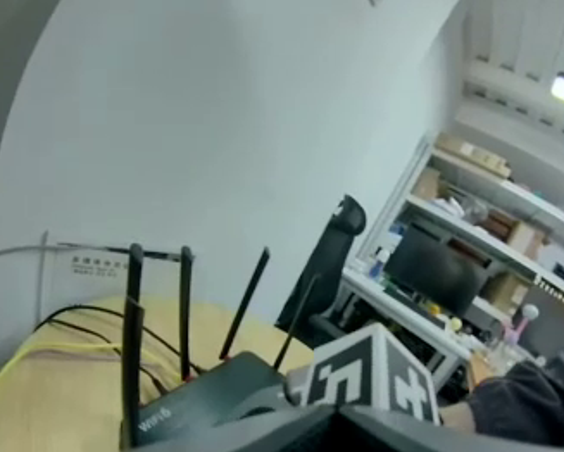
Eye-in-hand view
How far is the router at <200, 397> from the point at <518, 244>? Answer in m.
2.454 m
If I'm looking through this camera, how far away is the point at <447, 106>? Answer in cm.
196.7 cm
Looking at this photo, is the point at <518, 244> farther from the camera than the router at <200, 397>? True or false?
true
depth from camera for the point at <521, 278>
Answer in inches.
54.6 in
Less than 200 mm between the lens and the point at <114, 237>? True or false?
false
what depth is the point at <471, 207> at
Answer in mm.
1986 mm
